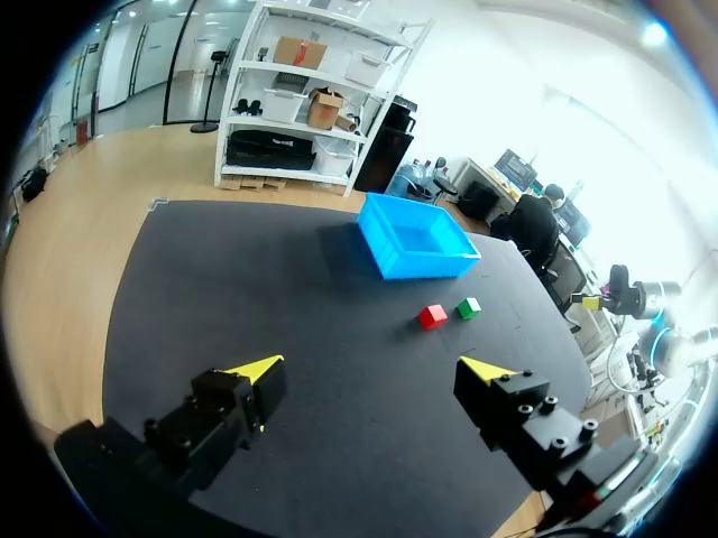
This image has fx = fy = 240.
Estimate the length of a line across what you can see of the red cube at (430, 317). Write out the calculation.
Actual size: about 4.6 cm
Edge pixels: (420, 323), (445, 310)
Size in pixels = sqrt((445 - 420)^2 + (323 - 310)^2) = 28 px
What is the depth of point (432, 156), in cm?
233.0
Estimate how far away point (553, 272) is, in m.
1.519
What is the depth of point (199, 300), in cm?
24.5
